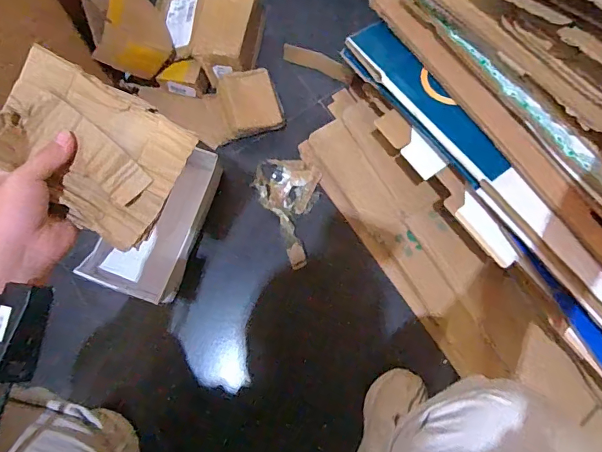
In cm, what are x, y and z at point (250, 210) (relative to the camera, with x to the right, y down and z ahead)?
(-10.2, -3.2, 85.6)

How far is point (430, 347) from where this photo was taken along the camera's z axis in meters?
0.794

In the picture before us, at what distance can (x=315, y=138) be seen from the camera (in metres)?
0.876

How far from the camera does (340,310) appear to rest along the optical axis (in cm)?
85.6

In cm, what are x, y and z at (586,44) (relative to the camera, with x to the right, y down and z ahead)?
(35.2, -22.5, 52.5)

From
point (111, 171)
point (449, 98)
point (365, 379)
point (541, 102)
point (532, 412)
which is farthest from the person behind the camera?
point (365, 379)

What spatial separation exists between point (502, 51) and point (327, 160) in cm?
36.6

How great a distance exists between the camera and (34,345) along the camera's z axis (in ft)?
1.053

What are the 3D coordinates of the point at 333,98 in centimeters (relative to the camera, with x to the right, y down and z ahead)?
(7.0, -27.8, 91.6)

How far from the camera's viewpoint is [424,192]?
2.651 ft

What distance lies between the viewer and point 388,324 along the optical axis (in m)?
0.827

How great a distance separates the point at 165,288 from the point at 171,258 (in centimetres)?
5.3

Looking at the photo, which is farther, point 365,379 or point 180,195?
point 365,379

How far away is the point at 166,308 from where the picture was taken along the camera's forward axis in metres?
0.820

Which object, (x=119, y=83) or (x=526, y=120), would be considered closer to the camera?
(x=526, y=120)

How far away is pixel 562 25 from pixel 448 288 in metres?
0.449

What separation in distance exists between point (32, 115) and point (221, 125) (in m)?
0.517

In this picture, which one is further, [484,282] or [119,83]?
[119,83]

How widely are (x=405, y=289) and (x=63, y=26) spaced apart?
31.96 inches

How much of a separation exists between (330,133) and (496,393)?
2.014ft

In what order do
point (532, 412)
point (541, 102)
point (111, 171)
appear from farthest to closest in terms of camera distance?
point (541, 102) → point (111, 171) → point (532, 412)

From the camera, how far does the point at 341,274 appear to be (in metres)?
0.854

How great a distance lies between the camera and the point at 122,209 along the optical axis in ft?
1.327
